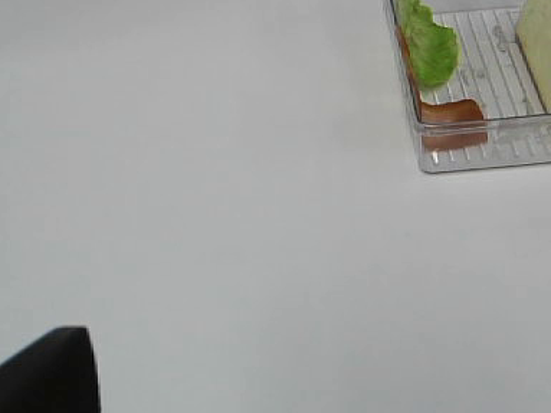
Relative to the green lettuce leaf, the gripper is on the left.
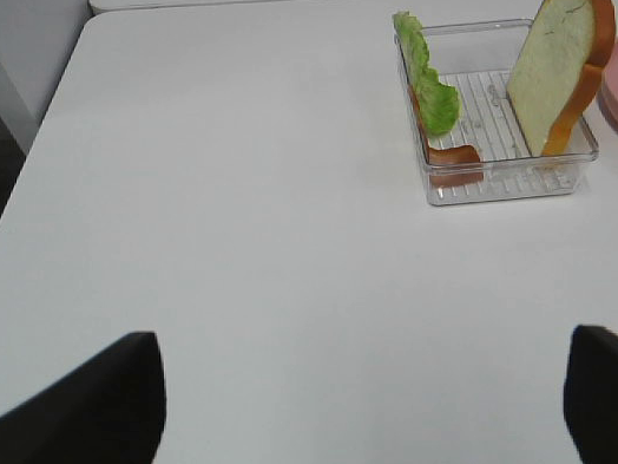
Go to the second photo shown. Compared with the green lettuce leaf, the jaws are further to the left in the image.
